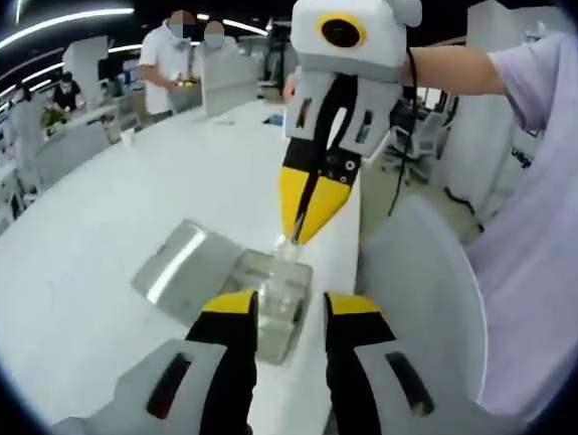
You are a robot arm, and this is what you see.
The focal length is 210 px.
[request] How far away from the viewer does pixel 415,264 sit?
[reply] I'd say 28.6 cm.
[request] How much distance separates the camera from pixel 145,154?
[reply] About 71.4 cm from the camera.
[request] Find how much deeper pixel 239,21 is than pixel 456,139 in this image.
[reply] Around 162.1 cm deeper.
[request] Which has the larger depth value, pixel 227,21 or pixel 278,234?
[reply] Pixel 227,21 lies farther out.
